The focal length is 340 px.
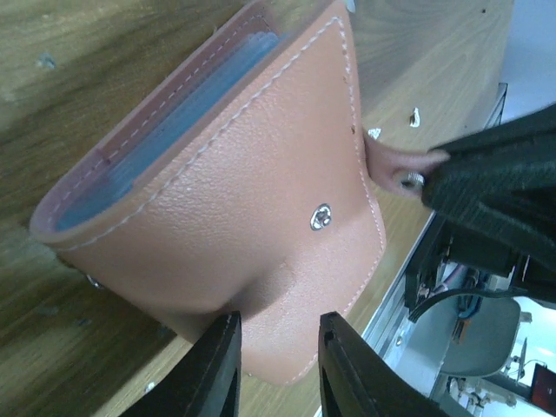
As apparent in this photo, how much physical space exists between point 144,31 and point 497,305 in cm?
102.7

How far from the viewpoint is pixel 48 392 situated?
2.82 inches

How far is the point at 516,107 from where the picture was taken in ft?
1.730

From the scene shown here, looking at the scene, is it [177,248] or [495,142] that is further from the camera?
[495,142]

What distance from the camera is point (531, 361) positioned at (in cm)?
327.6

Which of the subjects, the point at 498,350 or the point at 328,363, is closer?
the point at 328,363

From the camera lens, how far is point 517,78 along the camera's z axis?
0.498 meters

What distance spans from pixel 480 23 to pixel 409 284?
9.37 inches

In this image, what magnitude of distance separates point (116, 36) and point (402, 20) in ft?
0.496

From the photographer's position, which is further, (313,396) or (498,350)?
(498,350)

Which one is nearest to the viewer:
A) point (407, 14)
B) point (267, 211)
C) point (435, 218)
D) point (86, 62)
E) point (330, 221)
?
point (86, 62)

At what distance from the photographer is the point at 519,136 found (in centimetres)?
9.3

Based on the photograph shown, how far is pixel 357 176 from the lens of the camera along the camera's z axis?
0.109 metres

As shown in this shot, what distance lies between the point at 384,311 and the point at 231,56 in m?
0.243

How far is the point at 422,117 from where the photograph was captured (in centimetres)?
23.0

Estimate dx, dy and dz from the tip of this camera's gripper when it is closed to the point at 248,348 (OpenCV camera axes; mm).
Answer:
(-10, 8, 9)

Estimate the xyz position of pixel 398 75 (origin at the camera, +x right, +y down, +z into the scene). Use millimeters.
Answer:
(64, -73, 180)

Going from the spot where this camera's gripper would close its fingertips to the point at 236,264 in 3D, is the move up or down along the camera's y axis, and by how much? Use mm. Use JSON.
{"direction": "up", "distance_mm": 21}

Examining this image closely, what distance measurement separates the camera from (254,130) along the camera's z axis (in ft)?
0.232

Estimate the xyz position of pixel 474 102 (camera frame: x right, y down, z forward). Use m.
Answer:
(0.213, -0.117, 0.363)

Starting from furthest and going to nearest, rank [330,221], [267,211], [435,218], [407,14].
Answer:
[435,218], [407,14], [330,221], [267,211]

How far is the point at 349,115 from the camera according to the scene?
93 mm

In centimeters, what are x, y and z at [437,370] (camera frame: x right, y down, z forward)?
(34.5, 34.0, 72.4)

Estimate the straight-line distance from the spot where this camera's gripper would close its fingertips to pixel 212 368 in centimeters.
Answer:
3.3

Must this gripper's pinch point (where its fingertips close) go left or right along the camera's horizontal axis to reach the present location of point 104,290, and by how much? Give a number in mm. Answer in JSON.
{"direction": "left", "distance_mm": 40}

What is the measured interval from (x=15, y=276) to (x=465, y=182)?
0.353 ft
